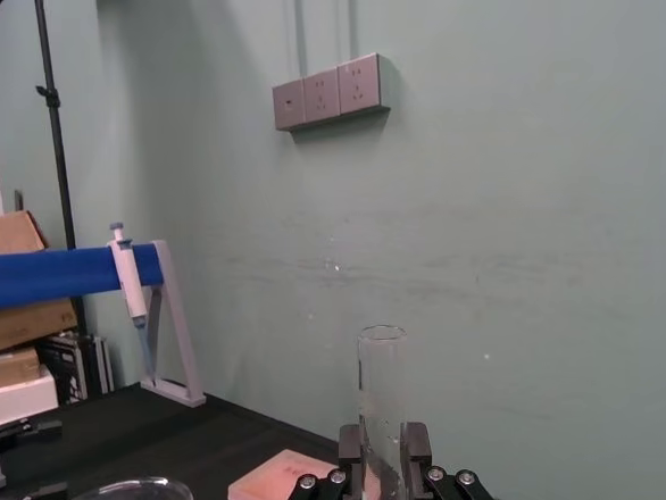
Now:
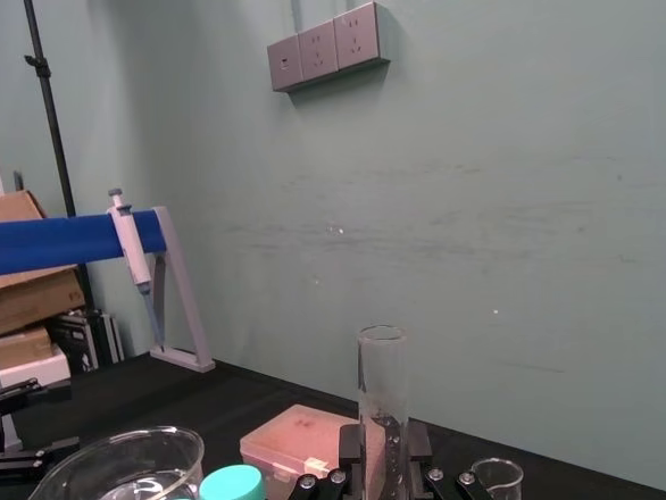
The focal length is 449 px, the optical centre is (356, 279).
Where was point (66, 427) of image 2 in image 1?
[52, 462]
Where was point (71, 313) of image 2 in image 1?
[61, 334]
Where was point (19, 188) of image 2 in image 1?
[19, 207]
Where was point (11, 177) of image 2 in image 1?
[12, 196]
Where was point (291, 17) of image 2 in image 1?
[297, 62]
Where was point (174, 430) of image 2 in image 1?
[165, 481]
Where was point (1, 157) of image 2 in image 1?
[3, 176]
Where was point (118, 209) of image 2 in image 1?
[119, 243]
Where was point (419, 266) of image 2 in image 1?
[413, 307]
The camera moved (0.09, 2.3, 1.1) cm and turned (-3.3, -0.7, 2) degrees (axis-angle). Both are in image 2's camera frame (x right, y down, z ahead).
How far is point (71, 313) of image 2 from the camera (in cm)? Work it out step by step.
In image 1: (61, 334)
Lens distortion: small
Without the rotation = (61, 334) rotated by (3.3, 0.7, -2) degrees = (72, 318)
Parallax in y = 318 - 313 = 5 px, too small to triangulate
Depth ≈ 167.0 cm
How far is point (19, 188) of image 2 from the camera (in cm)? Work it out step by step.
In image 1: (19, 207)
Lens distortion: small
Without the rotation = (19, 207) rotated by (3.3, 0.7, -2) degrees = (21, 193)
Parallax in y = 193 - 188 = 5 px, too small to triangulate
Depth ≈ 208.3 cm
